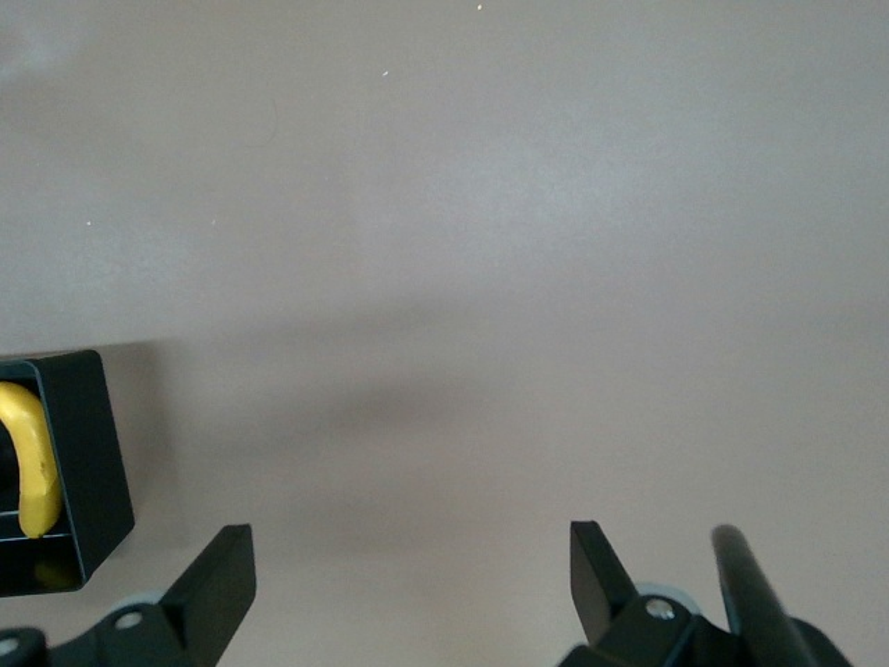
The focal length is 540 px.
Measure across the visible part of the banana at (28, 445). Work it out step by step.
Physical size ≈ 16.6 cm
Edge pixels: (17, 383), (45, 534)
Size in pixels = √((45 - 17)² + (534 - 383)²) = 154 px
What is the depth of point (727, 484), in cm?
60.3
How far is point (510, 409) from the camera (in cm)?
59.6
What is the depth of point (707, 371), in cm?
58.3
